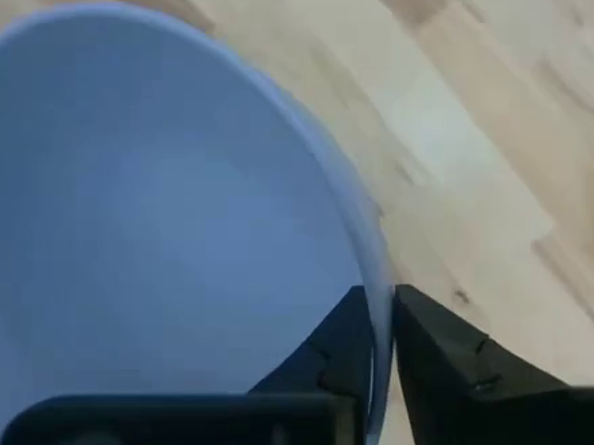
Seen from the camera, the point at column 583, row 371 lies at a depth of 25 cm.
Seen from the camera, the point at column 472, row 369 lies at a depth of 6 cm.
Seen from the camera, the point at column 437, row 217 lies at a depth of 27 cm.
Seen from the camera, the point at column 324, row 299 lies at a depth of 14 cm.
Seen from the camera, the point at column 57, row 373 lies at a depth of 16 cm.
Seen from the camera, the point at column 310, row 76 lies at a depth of 28 cm.
